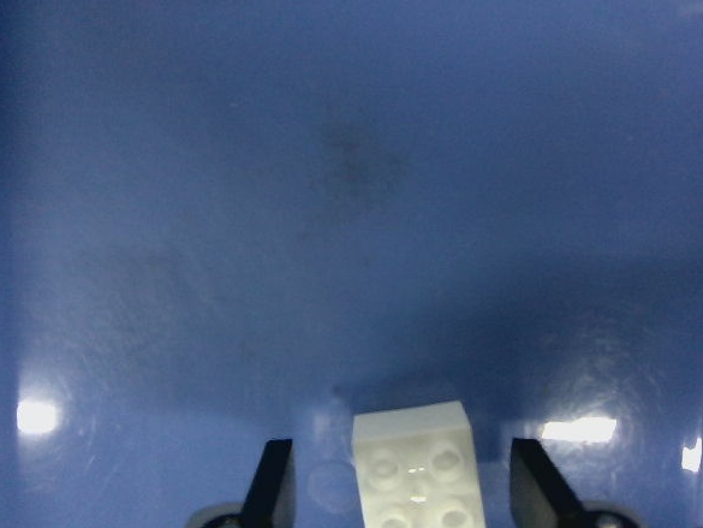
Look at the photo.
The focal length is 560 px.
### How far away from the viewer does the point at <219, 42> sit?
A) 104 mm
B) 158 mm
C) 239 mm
B) 158 mm

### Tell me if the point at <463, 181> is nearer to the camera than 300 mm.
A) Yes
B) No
A) Yes

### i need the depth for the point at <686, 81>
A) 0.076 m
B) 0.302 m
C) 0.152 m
C) 0.152 m

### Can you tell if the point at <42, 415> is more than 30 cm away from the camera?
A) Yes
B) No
B) No

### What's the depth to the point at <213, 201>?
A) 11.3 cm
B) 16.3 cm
B) 16.3 cm

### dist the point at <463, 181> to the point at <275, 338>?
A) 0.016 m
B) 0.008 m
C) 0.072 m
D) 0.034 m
C) 0.072 m

